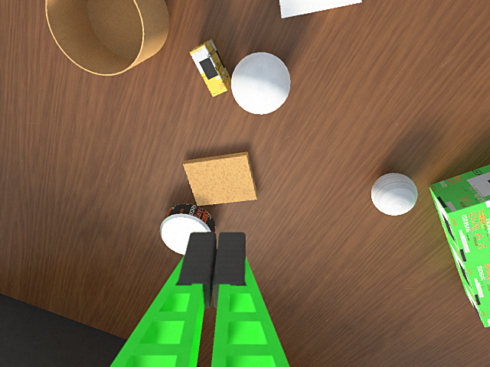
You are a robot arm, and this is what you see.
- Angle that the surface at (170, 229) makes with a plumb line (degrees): 90°
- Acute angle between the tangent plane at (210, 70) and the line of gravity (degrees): 90°
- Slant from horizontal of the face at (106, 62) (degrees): 90°
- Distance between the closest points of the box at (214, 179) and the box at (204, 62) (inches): 3.7 inches
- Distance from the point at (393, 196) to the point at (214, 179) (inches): 9.5 inches
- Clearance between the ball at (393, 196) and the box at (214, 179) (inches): 6.3 inches
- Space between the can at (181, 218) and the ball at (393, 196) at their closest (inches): 9.5 inches
